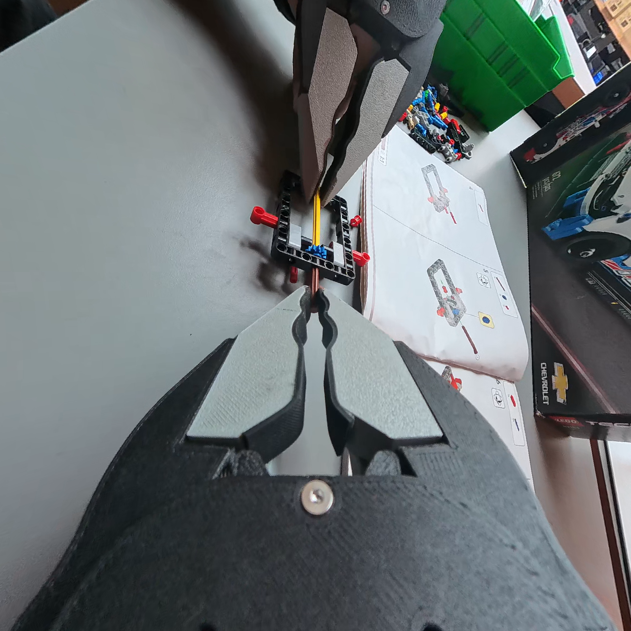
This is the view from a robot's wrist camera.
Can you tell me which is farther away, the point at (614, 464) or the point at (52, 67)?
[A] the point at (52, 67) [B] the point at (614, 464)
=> [B]
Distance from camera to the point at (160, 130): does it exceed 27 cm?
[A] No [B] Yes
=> [A]
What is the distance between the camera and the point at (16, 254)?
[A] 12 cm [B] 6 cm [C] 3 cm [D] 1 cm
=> [A]
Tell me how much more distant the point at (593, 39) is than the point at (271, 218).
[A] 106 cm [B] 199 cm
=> [B]
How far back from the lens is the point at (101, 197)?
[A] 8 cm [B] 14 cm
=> [B]
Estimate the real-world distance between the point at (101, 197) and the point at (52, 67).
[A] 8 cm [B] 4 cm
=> [A]
